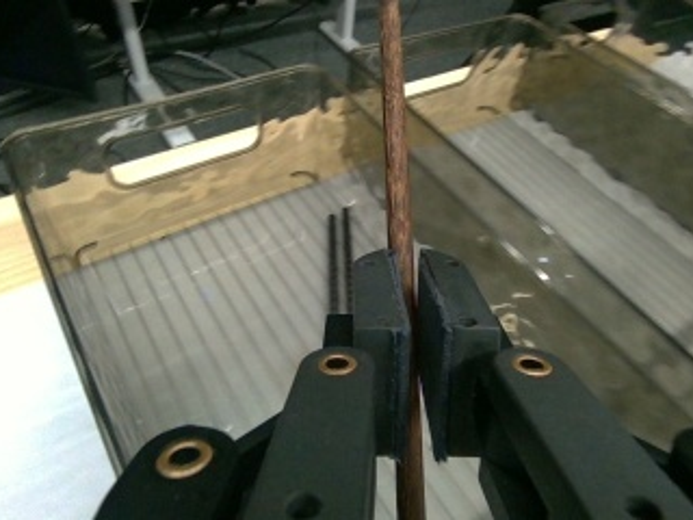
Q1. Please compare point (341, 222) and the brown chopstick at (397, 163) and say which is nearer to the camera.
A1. the brown chopstick at (397, 163)

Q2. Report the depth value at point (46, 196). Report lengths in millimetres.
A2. 223 millimeters

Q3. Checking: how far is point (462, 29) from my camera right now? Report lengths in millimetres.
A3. 314 millimeters

